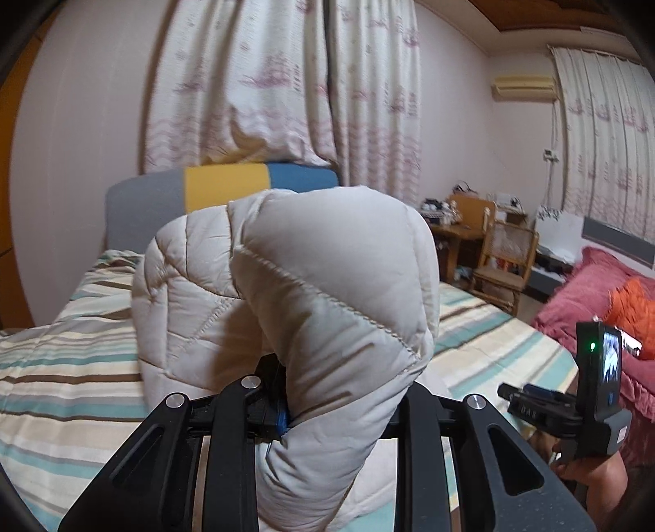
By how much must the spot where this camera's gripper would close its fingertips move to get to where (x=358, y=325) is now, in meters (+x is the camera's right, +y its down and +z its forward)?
(0.009, -0.019, -0.058)

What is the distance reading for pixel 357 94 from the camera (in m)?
1.151

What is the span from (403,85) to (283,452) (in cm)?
183.2

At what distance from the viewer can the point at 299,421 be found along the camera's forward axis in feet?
0.241

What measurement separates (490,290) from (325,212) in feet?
5.923

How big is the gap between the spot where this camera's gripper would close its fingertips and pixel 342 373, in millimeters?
60

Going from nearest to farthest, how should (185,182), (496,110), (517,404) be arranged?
1. (517,404)
2. (185,182)
3. (496,110)

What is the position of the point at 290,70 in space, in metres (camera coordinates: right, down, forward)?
(-0.187, -1.022, 0.960)

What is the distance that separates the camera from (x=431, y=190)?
1.938 m

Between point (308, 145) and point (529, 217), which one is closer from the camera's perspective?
point (308, 145)

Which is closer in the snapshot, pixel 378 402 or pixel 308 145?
pixel 378 402

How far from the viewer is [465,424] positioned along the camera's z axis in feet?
0.204

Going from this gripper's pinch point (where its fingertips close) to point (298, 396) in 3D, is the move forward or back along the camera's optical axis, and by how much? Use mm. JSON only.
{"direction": "back", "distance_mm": 54}

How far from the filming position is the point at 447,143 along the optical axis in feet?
6.081

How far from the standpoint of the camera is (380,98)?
1220 millimetres

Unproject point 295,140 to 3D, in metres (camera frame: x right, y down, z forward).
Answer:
(-0.161, -0.658, 1.135)

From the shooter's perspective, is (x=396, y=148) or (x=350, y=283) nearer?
(x=350, y=283)

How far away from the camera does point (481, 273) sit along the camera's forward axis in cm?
143.8

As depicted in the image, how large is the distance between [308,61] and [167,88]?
75.4cm

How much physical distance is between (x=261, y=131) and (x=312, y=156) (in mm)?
311

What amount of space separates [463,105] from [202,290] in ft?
8.940

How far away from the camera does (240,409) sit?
0.223 feet

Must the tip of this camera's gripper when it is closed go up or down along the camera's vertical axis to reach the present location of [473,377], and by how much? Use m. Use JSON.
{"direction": "down", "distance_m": 0.141}

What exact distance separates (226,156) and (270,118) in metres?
0.281

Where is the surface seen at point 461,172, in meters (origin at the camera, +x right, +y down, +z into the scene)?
(1.297, -0.972, 2.055)

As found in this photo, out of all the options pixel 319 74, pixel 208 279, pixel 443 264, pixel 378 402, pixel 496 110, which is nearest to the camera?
pixel 378 402

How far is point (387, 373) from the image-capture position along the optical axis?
71 millimetres
